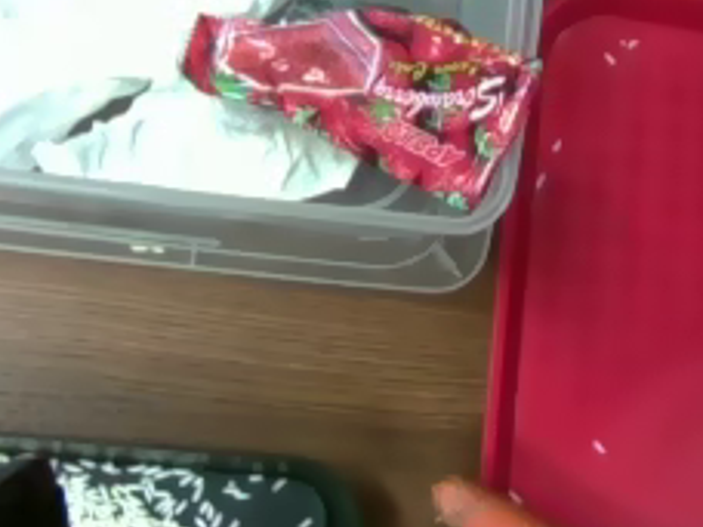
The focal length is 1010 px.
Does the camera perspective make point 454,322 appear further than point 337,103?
Yes

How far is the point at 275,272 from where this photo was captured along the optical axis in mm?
419

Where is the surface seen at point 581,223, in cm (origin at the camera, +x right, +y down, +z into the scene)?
(10.0, -1.7, 43.1)

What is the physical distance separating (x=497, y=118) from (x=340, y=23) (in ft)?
0.232

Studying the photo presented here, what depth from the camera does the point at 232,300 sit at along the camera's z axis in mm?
418

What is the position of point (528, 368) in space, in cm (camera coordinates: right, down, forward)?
(7.5, 4.4, 42.1)

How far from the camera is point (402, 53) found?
34.9cm

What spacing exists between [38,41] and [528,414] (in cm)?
23.8

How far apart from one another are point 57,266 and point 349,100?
13.7cm

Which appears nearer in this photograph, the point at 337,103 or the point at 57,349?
the point at 337,103

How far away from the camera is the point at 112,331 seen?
0.414 meters

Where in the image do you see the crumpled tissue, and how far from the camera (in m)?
(84,63), 0.388 m

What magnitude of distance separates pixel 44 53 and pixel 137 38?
0.033m

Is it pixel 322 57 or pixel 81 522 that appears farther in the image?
pixel 81 522

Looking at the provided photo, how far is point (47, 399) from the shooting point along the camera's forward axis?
16.12 inches

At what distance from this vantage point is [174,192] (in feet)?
1.251

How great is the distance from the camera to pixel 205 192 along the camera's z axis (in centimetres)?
38.2

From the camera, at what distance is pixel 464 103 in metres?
0.335
